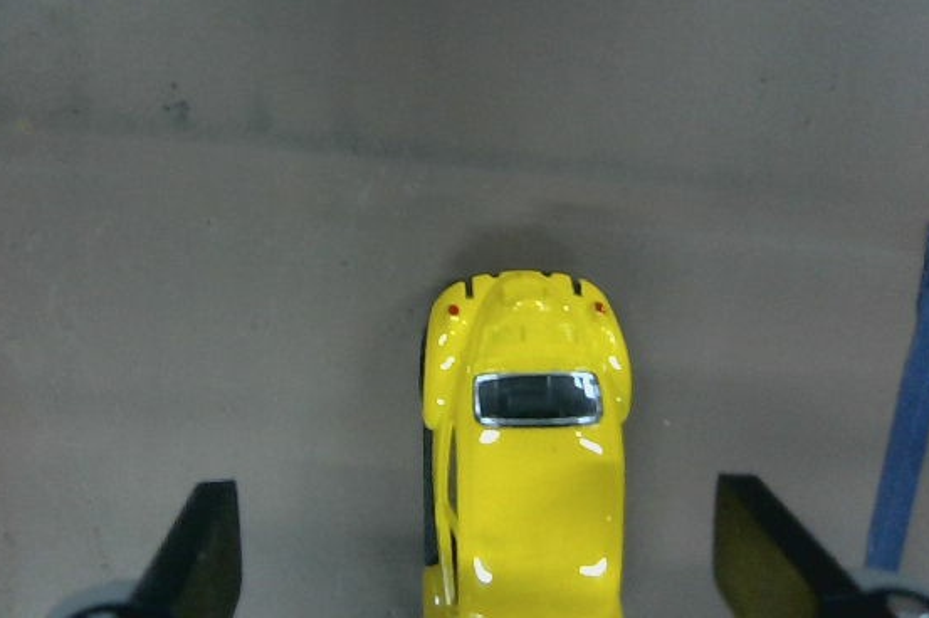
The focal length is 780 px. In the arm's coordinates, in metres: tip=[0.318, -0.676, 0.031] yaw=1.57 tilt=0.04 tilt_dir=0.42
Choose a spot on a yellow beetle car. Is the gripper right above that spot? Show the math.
Yellow beetle car: at (528, 484)
Where the gripper would land: (474, 501)
Gap right in the image ≈ 0.010 m
Gap up in the image ≈ 0.005 m
Image right, in the arm's axes = (cos(yaw), sin(yaw)) = (cos(1.57), sin(1.57)) = (0.001, 1.000)
Image up, in the arm's axes = (-sin(yaw), cos(yaw)) = (-1.000, 0.001)
Move = gap right * image right + gap up * image up = 0.010 * (0.001, 1.000) + 0.005 * (-1.000, 0.001) = (-0.005, 0.010) m
New position = tip + move = (0.318, -0.676) + (-0.005, 0.010) = (0.313, -0.666) m
Length of the move = sqrt((-0.005)^2 + 0.010^2) = 0.011 m
Lined up (within 0.02 m)? 0.011 < 0.02, so yes
